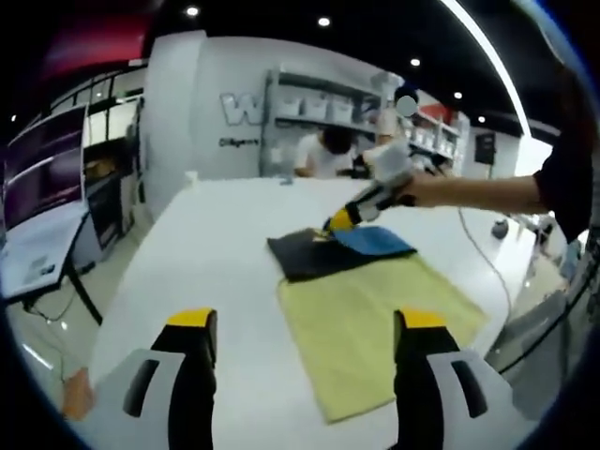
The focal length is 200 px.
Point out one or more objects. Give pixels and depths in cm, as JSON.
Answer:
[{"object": "yellow template", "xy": [375, 328], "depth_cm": 25.7}, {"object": "garment", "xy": [323, 251], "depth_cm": 43.8}]

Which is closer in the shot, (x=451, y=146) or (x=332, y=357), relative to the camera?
(x=332, y=357)

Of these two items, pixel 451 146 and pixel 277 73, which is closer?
pixel 277 73

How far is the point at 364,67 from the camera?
8.263 feet

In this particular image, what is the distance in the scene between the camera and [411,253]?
1.491ft

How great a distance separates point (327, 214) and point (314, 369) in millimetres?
529

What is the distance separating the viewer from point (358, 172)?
8.072 ft

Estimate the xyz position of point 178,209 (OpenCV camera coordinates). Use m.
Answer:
(-0.439, -0.056, 0.599)

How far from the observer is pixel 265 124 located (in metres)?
2.418

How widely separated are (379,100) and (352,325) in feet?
10.604

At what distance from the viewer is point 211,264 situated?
363 millimetres

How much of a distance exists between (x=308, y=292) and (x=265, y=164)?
7.587 feet

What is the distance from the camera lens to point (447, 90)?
2691 mm

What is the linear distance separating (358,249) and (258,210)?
36.0 centimetres

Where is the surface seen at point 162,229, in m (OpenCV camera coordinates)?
(-0.401, 0.011, 0.463)

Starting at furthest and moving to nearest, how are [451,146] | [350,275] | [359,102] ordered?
[451,146], [359,102], [350,275]

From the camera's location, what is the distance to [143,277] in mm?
285

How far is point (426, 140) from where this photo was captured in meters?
2.813
